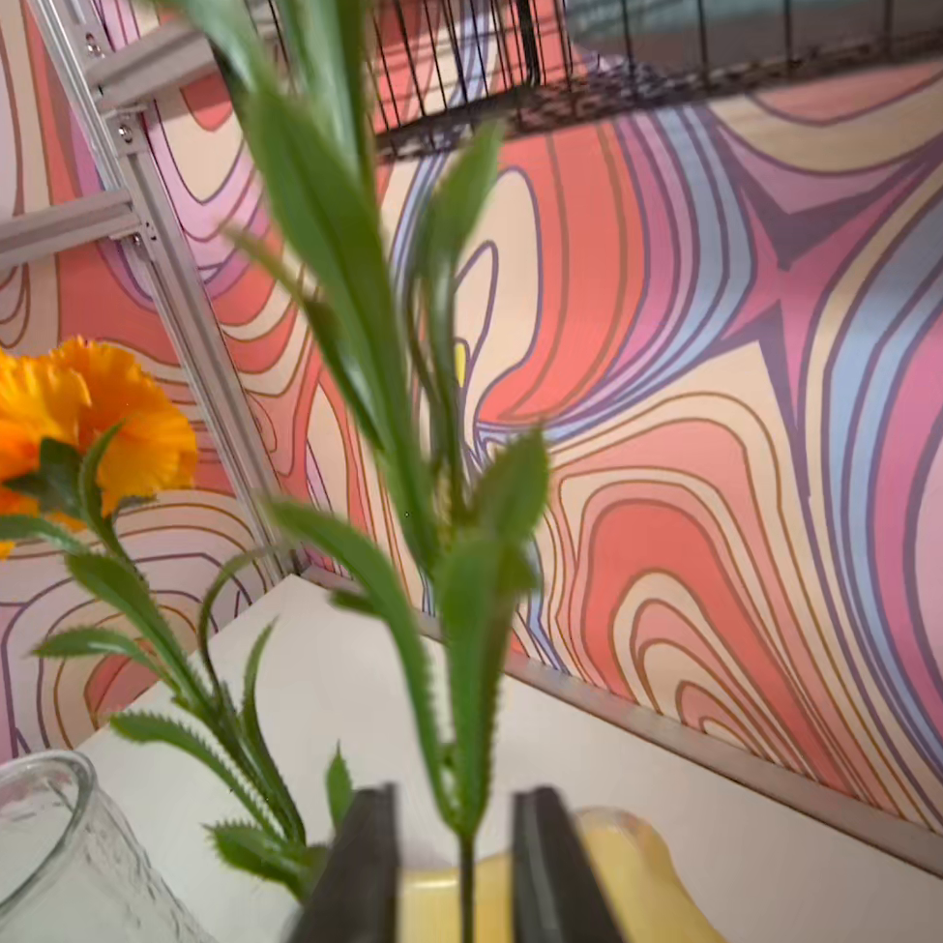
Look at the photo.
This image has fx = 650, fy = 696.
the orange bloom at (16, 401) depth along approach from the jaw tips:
3.7 inches
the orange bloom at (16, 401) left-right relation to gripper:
left
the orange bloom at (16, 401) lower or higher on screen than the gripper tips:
higher
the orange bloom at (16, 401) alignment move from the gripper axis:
4.6 inches to the left, 0.9 inches up
